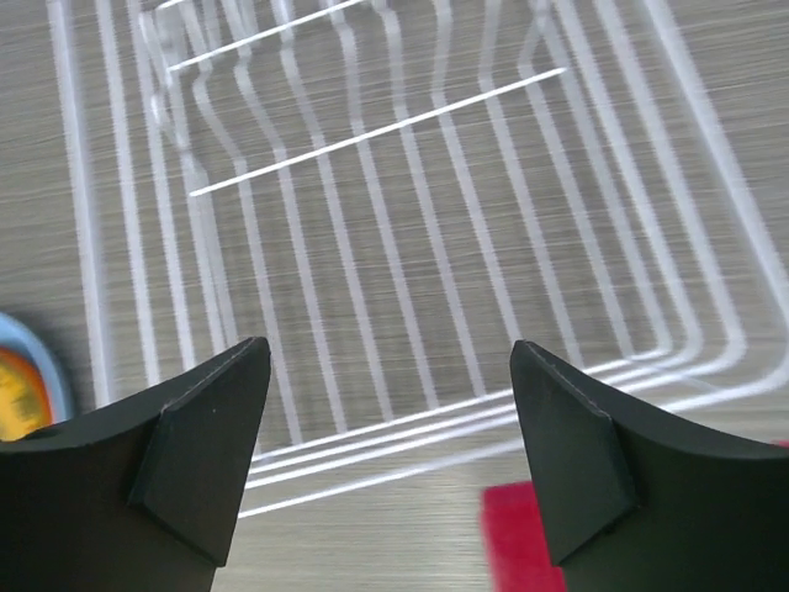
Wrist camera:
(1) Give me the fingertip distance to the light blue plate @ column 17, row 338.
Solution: The gap is 34.7 cm.
